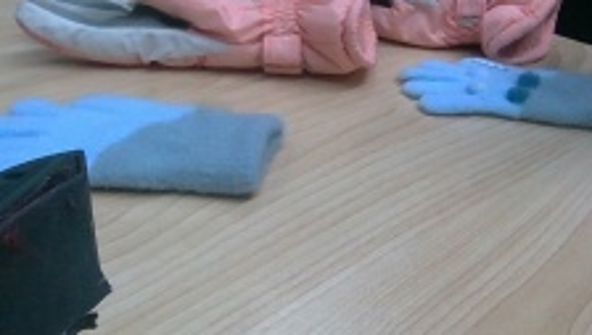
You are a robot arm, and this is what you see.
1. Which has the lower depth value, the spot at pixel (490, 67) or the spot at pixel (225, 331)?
The spot at pixel (225, 331)
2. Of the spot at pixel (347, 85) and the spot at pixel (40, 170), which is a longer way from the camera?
The spot at pixel (347, 85)
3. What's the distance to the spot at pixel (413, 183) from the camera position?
248 mm
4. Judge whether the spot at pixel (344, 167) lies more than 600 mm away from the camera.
No
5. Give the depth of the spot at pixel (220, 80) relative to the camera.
332 mm
